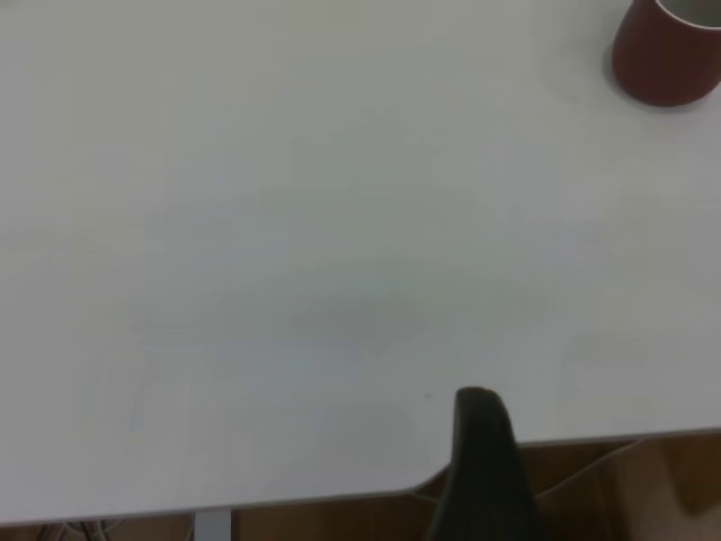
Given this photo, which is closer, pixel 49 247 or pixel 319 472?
pixel 319 472

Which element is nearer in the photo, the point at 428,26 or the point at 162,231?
the point at 162,231

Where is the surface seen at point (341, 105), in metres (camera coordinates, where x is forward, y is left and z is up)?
(0.559, 0.021, 0.140)

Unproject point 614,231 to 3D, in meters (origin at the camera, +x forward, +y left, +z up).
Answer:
(0.512, -0.182, 0.035)

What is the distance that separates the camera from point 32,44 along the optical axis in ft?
1.92

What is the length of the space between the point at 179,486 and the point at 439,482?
16.8 cm

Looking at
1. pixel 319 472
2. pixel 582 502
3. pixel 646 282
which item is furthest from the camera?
pixel 582 502

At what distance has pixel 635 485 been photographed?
47.61 inches

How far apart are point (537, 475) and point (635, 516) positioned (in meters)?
0.17

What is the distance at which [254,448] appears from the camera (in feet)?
1.49

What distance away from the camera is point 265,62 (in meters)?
0.58

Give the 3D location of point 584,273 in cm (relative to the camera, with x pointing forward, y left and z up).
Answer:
(49.9, -15.5, 0.4)

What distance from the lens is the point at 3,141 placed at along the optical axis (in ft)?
1.80

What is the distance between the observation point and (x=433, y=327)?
48.4 cm

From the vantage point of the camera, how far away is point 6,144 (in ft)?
1.79

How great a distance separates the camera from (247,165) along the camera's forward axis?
538 mm

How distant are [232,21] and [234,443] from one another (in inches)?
14.08

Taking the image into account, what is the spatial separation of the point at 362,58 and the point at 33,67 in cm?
27.2

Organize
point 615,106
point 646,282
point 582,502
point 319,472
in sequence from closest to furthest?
point 319,472 < point 646,282 < point 615,106 < point 582,502

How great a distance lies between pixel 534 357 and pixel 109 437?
0.29 m

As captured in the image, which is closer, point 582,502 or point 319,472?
point 319,472

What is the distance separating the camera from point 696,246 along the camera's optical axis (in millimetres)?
506

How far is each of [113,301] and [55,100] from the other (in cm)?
18.8
